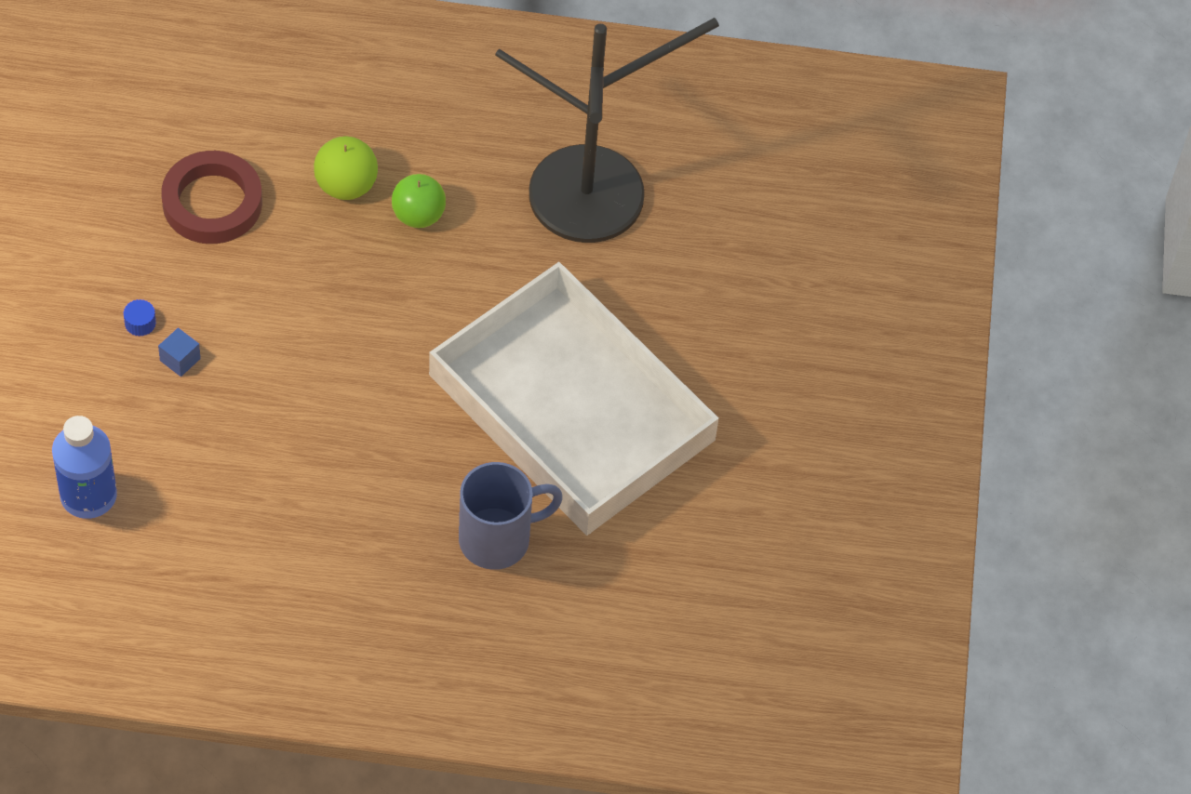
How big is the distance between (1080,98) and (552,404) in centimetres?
160.0

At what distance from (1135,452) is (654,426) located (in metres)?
1.226

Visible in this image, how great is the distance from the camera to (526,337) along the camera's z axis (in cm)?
368.4

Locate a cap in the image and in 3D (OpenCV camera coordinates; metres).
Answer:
(140, 317), at (-0.502, -0.088, 3.649)

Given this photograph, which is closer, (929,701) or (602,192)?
(929,701)

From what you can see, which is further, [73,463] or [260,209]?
[260,209]

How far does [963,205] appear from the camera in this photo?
3.812m

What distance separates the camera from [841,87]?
3892 mm

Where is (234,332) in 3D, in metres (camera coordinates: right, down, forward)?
(-0.400, -0.072, 3.672)

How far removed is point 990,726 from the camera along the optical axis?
14.459 feet

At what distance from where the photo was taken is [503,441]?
11.786ft

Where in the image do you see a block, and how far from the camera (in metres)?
(179,351), 3.617 metres

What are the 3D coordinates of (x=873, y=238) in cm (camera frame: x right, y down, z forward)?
(31.7, -18.1, 378.2)

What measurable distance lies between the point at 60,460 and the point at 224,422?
0.220 metres

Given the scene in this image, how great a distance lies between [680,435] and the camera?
362.8 centimetres

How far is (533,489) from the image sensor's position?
348.8cm

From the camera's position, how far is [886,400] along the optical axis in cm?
366.9

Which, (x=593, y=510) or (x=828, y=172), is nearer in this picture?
(x=593, y=510)

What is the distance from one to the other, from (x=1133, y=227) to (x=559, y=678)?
1.694 metres
